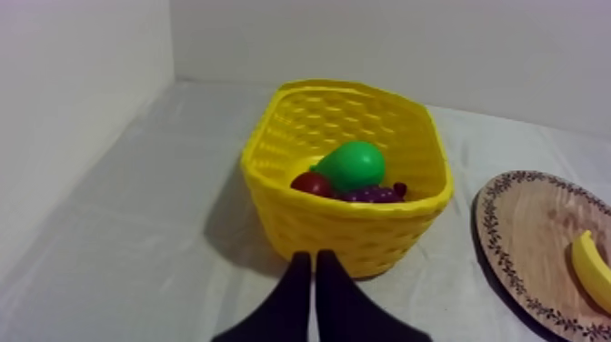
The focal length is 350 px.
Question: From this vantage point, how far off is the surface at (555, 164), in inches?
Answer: 20.9

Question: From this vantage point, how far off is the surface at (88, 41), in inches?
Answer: 15.5

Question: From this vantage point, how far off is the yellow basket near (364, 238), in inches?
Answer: 11.1

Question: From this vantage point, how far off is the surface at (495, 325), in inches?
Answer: 11.4

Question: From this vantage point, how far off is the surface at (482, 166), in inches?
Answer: 20.1

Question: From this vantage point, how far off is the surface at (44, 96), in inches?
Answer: 13.0

